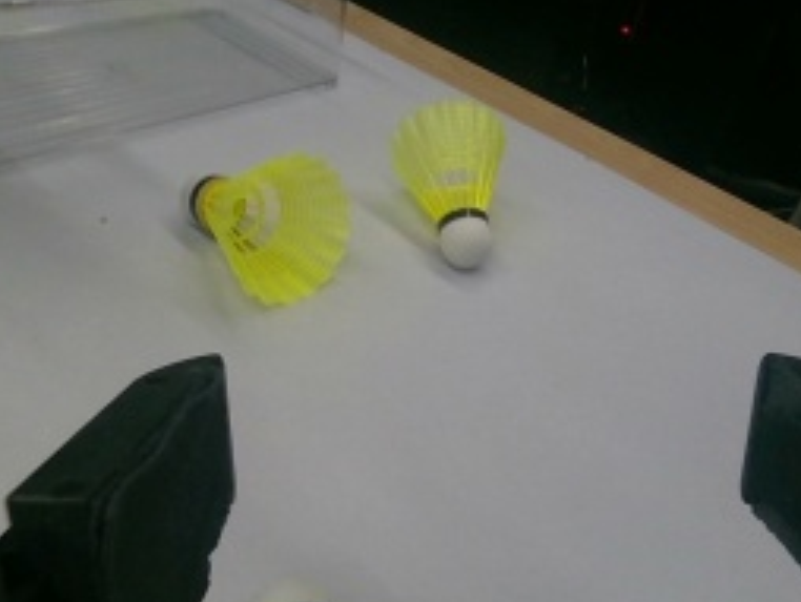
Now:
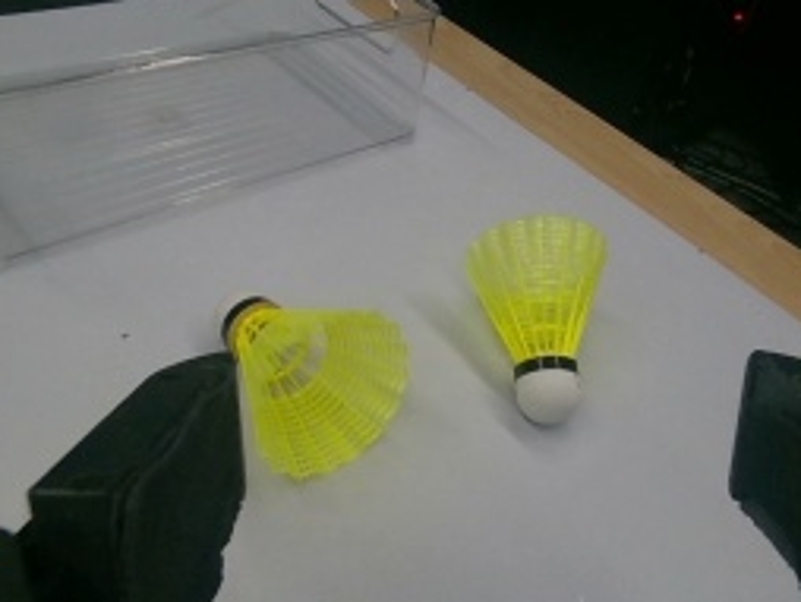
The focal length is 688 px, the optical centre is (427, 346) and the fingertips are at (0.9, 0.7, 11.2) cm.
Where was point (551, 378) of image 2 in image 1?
[467, 226]
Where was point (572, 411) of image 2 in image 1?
[487, 253]
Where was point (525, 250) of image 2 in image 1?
[436, 128]
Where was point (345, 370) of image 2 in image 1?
[297, 228]
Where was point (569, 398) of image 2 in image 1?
[483, 241]
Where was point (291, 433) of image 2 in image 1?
[258, 276]
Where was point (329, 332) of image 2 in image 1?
[282, 195]
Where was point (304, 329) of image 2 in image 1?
[260, 193]
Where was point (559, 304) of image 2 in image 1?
[469, 170]
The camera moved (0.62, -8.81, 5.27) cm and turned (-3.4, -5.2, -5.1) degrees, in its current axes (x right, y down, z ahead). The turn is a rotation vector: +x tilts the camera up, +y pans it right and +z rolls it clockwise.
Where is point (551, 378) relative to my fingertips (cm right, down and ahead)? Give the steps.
In image 1: (467, 226)
Lens distortion: small
With the camera's turn undone = (467, 226) rotated by (3.4, 5.2, 5.1) degrees = (544, 189)
Parallax in y = 189 - 378 = -189 px
Pixels from centre = 189 - 346 = -157 px
Depth = (focal length · move down - pixels from centre · move ahead) / parallax = (688 · (-8.81) - (-157) · 5.27) / (-189) = (-6061.28 - (-827.39)) / (-189) = -5233.89 / (-189) = 27.7 cm
Right of the camera = (x - centre x) · depth / focal length = (551 - 427) · 27.7 / 688 = 5.0 cm
Down from the camera = (y - centre y) · depth / focal length = (378 - 346) · 27.7 / 688 = 1.3 cm
Offset = (right, down, depth) - fingertips = (5.0, 1.3, 27.7) - (0.9, 0.7, 11.2) = (4.1, 0.6, 16.5) cm
Is that point where the fingertips would close? no
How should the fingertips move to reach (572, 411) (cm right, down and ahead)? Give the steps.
In image 1: (487, 253)
Lens distortion: small
With the camera's turn undone = (487, 253) rotated by (3.4, 5.2, 5.1) degrees = (562, 218)
Parallax in y = 218 - 411 = -193 px
Pixels from centre = 218 - 346 = -128 px
Depth = (focal length · move down - pixels from centre · move ahead) / parallax = (688 · (-8.81) - (-128) · 5.27) / (-193) = (-6061.28 - (-674.56)) / (-193) = -5386.72 / (-193) = 27.9 cm
Right of the camera = (x - centre x) · depth / focal length = (572 - 427) · 27.9 / 688 = 5.9 cm
Down from the camera = (y - centre y) · depth / focal length = (411 - 346) · 27.9 / 688 = 2.6 cm
Offset = (right, down, depth) - fingertips = (5.9, 2.6, 27.9) - (0.9, 0.7, 11.2) = (5.0, 1.9, 16.7) cm
Is that point where the fingertips would close? no
